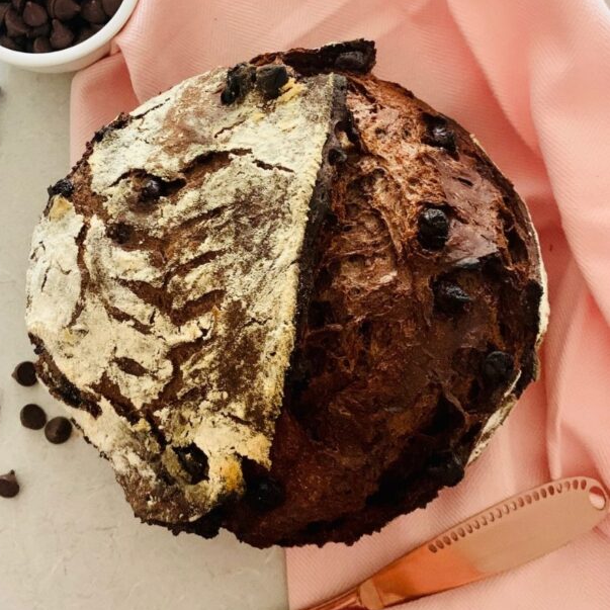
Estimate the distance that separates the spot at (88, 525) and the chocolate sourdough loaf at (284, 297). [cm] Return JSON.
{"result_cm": 15.8}

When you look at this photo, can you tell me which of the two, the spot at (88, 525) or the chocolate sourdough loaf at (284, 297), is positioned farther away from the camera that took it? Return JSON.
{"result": "spot at (88, 525)"}

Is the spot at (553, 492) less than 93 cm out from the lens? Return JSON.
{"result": true}

